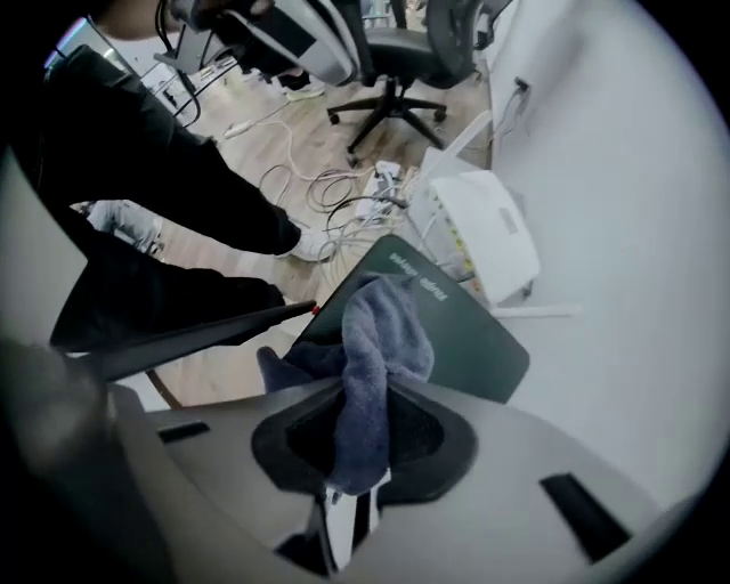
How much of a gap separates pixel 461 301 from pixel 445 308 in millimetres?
20

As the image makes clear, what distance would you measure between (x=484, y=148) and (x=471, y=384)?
3.661ft

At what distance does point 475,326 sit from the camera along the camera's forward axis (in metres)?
0.17

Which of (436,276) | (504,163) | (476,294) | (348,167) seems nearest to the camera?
(436,276)

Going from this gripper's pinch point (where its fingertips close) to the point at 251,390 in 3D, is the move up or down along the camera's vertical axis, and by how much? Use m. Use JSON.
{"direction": "down", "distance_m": 0.393}

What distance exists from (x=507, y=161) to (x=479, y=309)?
645 mm

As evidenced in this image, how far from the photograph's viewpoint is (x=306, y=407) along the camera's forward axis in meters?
0.06

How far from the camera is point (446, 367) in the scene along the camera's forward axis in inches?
6.35

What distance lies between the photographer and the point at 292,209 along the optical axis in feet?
2.17

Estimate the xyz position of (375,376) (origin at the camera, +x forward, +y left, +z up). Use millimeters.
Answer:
(88, -4, -47)

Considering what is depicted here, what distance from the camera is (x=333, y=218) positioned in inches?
25.27

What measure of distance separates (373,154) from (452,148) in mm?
687

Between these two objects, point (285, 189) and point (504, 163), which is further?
point (285, 189)

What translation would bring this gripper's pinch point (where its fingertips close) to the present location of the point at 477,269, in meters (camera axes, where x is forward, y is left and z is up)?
(0.080, -0.138, 0.079)

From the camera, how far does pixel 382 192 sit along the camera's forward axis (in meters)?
0.47

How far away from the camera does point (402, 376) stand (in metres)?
0.10

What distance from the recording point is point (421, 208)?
0.743 ft

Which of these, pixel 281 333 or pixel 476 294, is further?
pixel 281 333

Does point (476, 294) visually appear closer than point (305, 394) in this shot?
No

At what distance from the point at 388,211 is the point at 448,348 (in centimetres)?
42.8

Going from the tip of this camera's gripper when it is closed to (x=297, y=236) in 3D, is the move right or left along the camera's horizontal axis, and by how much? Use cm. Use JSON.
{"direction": "left", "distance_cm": 23.1}

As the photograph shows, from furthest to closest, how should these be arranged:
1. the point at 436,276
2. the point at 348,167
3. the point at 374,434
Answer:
the point at 348,167, the point at 436,276, the point at 374,434

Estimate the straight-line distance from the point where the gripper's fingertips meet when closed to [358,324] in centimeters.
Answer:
3.2

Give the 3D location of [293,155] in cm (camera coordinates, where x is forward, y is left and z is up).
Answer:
(69.1, 37.1, 67.6)

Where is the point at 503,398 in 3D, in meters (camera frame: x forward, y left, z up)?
(0.158, -0.166, -0.132)

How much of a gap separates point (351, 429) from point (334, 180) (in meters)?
0.81

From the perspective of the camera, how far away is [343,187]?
0.66m
